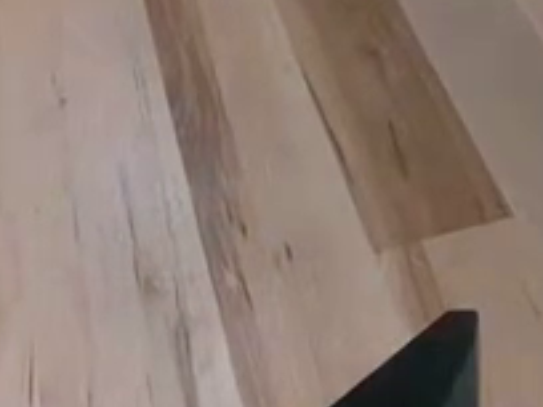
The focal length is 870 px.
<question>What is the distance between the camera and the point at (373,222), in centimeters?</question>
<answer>25.3 cm</answer>
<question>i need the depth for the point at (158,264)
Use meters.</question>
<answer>0.251 m</answer>
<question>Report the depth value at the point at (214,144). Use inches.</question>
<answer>11.0 in</answer>
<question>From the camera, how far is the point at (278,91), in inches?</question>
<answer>11.6 in</answer>
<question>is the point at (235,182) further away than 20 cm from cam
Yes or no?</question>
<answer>Yes</answer>
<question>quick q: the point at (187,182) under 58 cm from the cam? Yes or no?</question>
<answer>Yes</answer>
